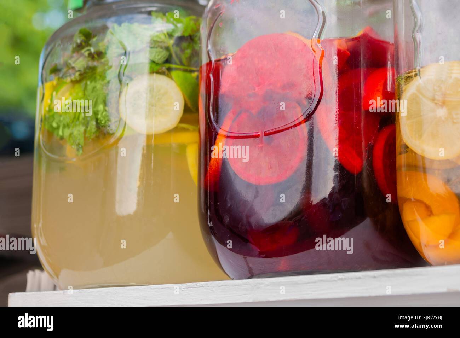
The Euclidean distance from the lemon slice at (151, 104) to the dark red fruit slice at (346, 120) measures 0.22 m.
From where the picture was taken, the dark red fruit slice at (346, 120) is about 0.67 m away.
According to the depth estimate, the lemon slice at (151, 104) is 0.81 m from the camera.
